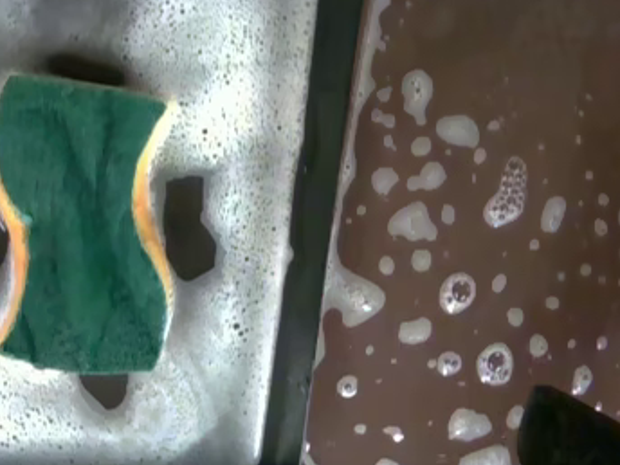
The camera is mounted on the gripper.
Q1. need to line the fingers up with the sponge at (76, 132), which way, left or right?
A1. Relative to the end effector, the sponge at (76, 132) falls on the left.

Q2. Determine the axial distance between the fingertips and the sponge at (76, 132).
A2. Depth-wise, along the approach, the sponge at (76, 132) lies in front of the fingers by 14.5 cm.

